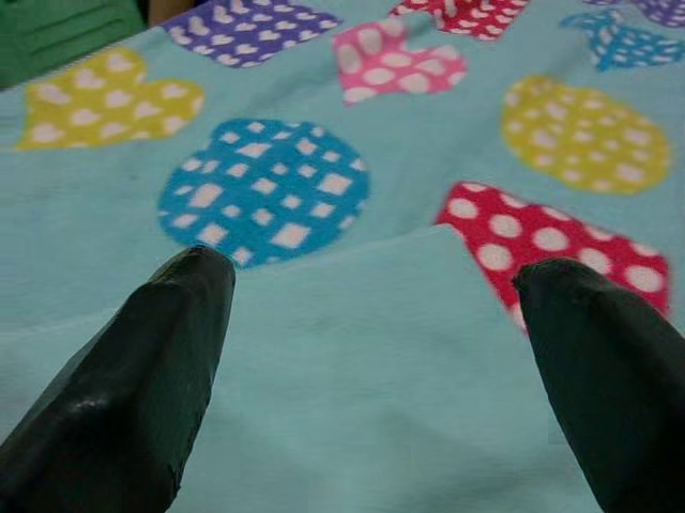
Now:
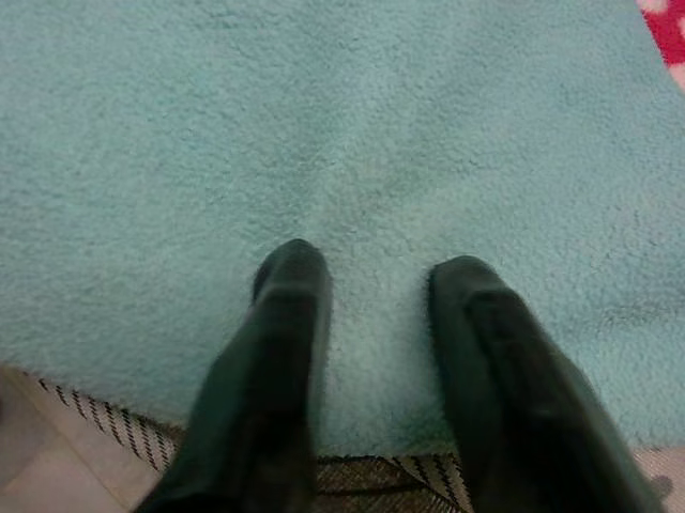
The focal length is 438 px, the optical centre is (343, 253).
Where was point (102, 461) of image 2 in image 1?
out of view
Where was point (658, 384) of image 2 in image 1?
out of view
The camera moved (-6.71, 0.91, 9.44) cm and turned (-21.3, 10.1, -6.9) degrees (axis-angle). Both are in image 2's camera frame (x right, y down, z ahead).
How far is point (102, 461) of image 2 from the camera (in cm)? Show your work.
In image 1: out of view, so can't triangulate
Depth ≈ 46.3 cm
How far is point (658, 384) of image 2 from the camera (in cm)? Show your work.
In image 1: out of view, so can't triangulate
Depth ≈ 10.1 cm
